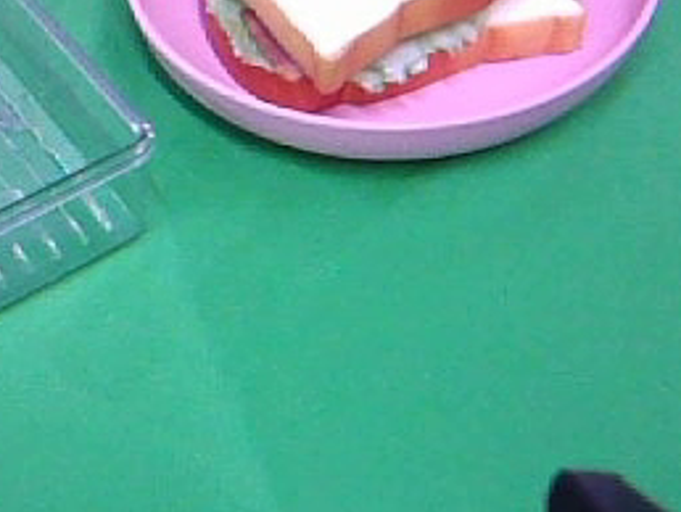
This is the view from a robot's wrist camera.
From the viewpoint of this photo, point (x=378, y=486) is 40 centimetres away.
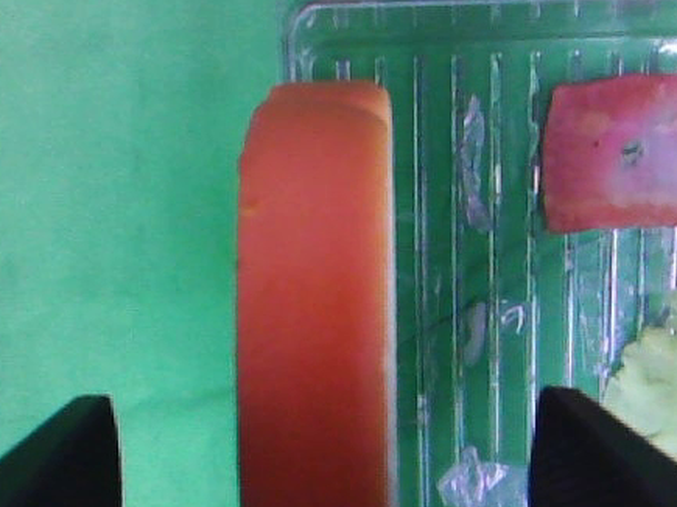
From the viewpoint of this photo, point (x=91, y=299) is 22 centimetres away.
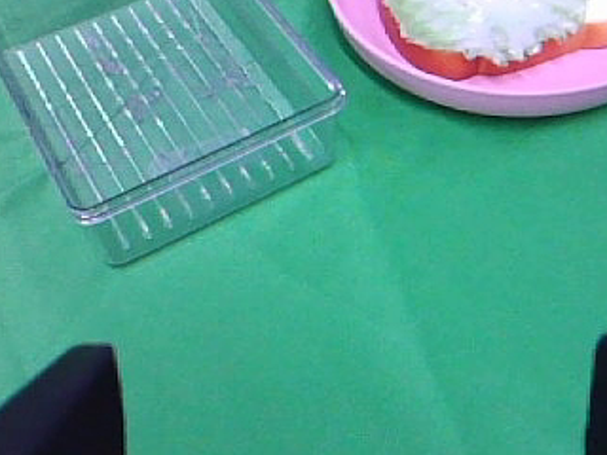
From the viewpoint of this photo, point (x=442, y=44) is 47 centimetres away.
